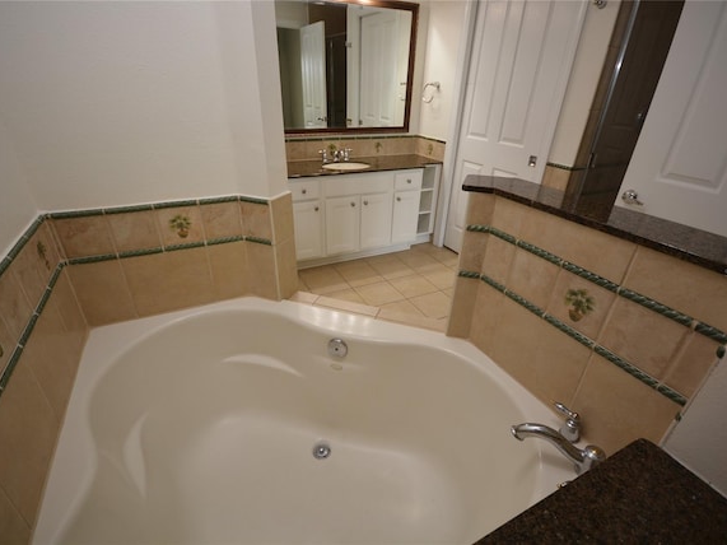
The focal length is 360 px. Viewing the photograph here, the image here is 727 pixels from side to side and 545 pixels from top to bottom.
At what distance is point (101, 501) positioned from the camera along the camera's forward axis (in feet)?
2.78

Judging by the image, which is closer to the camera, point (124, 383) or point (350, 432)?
point (124, 383)

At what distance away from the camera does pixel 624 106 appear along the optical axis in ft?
7.09

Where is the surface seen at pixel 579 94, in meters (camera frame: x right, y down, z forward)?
(1.12, -0.92, 1.84)

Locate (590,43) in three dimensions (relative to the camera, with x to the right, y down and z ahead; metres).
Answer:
(1.12, -1.13, 1.76)

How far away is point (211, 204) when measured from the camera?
1.33 m

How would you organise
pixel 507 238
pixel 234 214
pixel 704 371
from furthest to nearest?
1. pixel 234 214
2. pixel 507 238
3. pixel 704 371

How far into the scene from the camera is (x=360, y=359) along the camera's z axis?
1.37 metres

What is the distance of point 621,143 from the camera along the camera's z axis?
2.28 m

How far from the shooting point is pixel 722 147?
4.32 ft

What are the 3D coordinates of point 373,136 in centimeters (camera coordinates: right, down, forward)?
(8, -110, 288)

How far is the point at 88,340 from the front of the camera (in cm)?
124

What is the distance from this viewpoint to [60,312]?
3.57ft

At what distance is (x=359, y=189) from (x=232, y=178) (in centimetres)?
127

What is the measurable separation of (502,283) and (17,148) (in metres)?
1.49

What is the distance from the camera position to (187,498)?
4.03ft

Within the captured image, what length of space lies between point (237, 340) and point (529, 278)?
114 cm

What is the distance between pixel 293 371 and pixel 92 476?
736 millimetres

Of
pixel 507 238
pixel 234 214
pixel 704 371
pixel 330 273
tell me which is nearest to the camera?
pixel 704 371

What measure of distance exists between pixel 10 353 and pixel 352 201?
1.97m

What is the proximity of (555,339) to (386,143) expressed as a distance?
7.74 feet

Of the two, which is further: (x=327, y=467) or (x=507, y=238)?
(x=327, y=467)

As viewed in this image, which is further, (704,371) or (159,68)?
(159,68)
